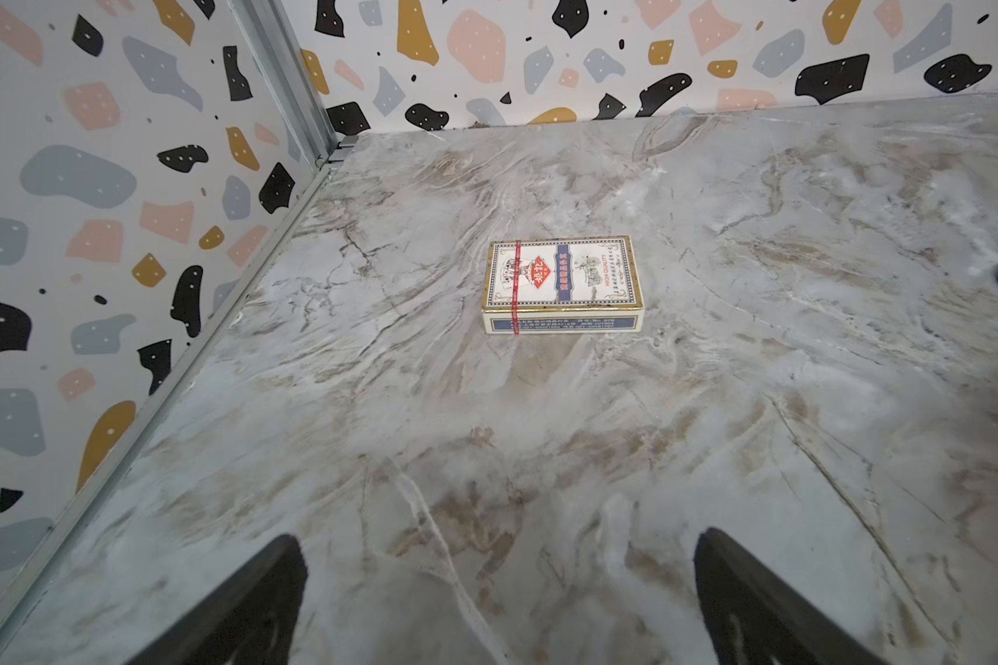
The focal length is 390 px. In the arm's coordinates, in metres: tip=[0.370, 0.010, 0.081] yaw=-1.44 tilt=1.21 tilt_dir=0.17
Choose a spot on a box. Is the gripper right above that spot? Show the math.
Box: pixel (558, 285)
Spot straight below the gripper: (521, 610)
Gap right in the image ≈ 0.028 m
Gap up in the image ≈ 0.142 m
Image right, in the arm's axes = (cos(yaw), sin(yaw)) = (cos(-1.44), sin(-1.44)) = (0.130, -0.991)
Image up, in the arm's axes = (-sin(yaw), cos(yaw)) = (0.991, 0.130)
Move = gap right × image right + gap up × image up = 0.028 × (0.130, -0.991) + 0.142 × (0.991, 0.130) = (0.144, -0.009) m
Goal = tip + move = (0.370, 0.010) + (0.144, -0.009) = (0.514, 0.001) m
Distance to move = √(0.144² + (-0.009)²) = 0.144 m
Lined up (within 0.02 m)? 0.144 ≥ 0.02, so no
